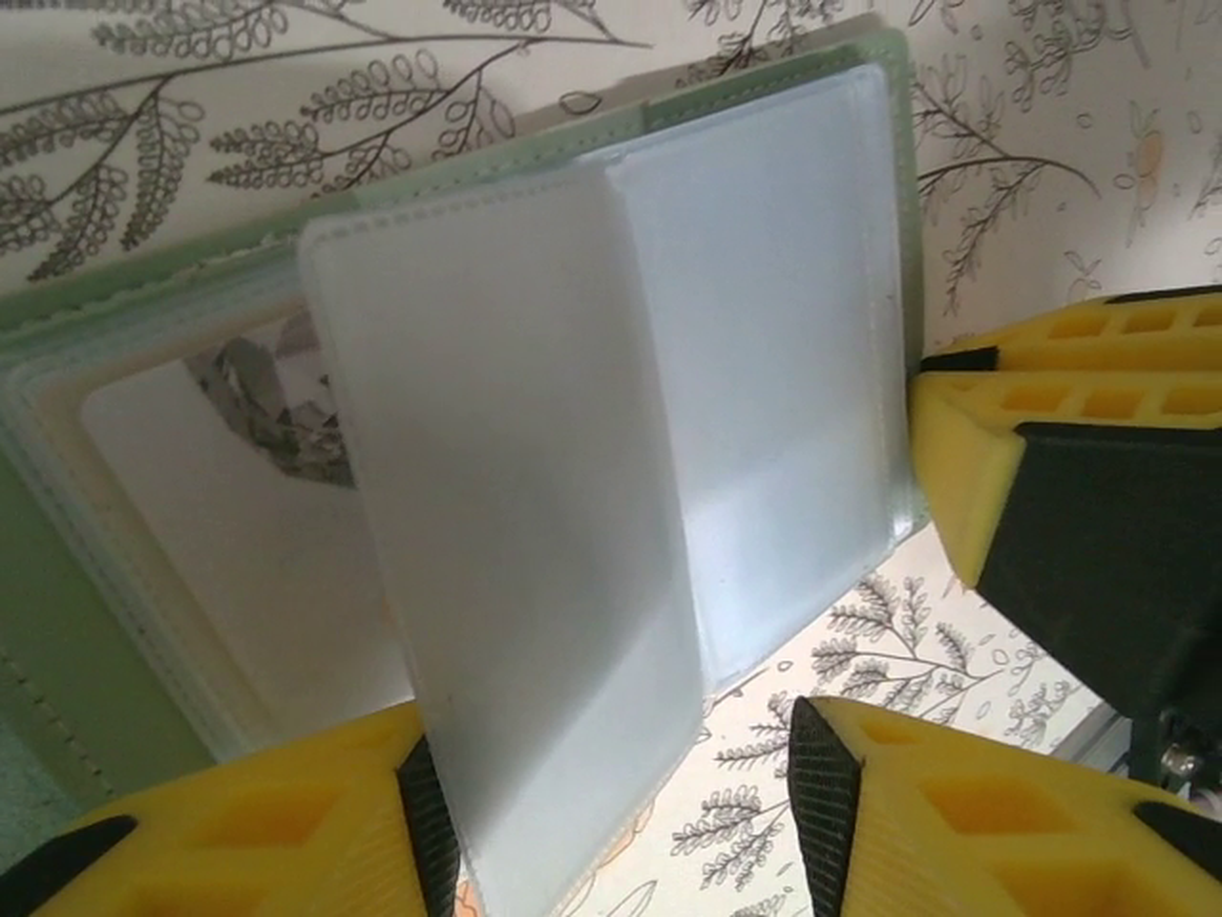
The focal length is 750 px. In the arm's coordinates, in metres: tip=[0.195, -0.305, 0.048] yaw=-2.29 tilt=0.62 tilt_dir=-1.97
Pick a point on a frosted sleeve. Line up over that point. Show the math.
Frosted sleeve: at (516, 537)
Going straight down, the gripper lands at: (573, 680)
Gap right in the image ≈ -0.007 m
Gap up in the image ≈ 0.023 m
Image right, in the arm's axes = (cos(yaw), sin(yaw)) = (cos(-2.29), sin(-2.29)) = (-0.659, -0.752)
Image up, in the arm's axes = (-sin(yaw), cos(yaw)) = (0.752, -0.659)
Move = gap right × image right + gap up × image up = -0.007 × (-0.659, -0.752) + 0.023 × (0.752, -0.659) = (0.022, -0.010) m
Target = tip + move = (0.195, -0.305) + (0.022, -0.010) = (0.217, -0.315) m
Distance to move = √(0.022² + (-0.010)²) = 0.024 m
Lined up before the move (within 0.02 m)? 0.024 ≥ 0.02, so no
